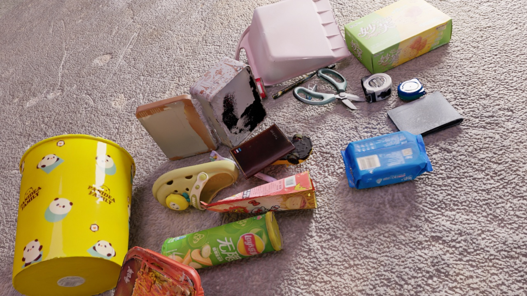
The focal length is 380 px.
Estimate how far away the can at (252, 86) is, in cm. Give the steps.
Endpoints: (222, 89), (266, 97)
Real span: about 11.6 cm
Apparent span = sqrt((266 - 222)^2 + (97 - 89)^2) = 45 px
Distance from the camera = focal length * real span / apparent span = 380 * 11.6 / 45 = 98.0 cm
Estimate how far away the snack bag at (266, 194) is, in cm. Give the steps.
Endpoints: (202, 203), (315, 193)
Real span: about 21.6 cm
Apparent span = sqrt((315 - 202)^2 + (203 - 193)^2) = 113 px
Distance from the camera = focal length * real span / apparent span = 380 * 21.6 / 113 = 72.6 cm
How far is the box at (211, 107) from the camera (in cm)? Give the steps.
Endpoints: (152, 138), (255, 78)
Real span: about 27.2 cm
Apparent span = sqrt((255 - 152)^2 + (138 - 78)^2) = 119 px
Distance from the camera = focal length * real span / apparent span = 380 * 27.2 / 119 = 86.9 cm
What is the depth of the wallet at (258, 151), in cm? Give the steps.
Endpoints: (237, 165), (285, 135)
Real span: about 12.1 cm
Apparent span = sqrt((285 - 237)^2 + (165 - 135)^2) = 57 px
Distance from the camera = focal length * real span / apparent span = 380 * 12.1 / 57 = 80.7 cm
